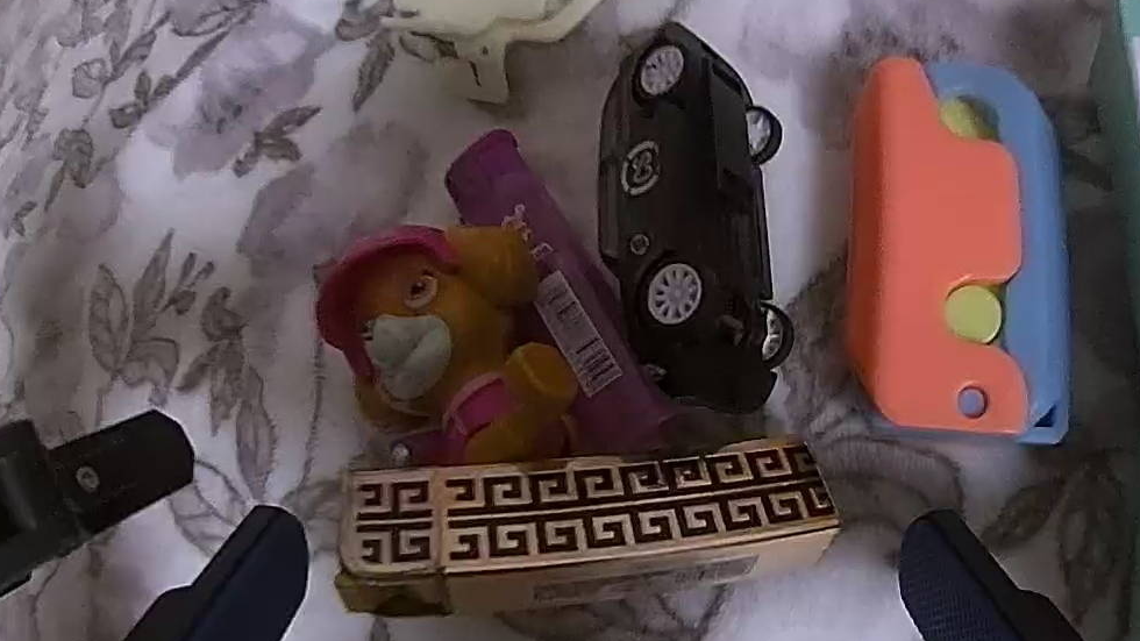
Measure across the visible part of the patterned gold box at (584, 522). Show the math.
True span ≈ 2.3 cm
Edge pixels: (580, 458), (591, 601)
Span in the image = √((591 − 580)² + (601 − 458)²) = 143 px
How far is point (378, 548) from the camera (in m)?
0.10
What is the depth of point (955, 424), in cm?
10.1
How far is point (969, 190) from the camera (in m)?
0.11
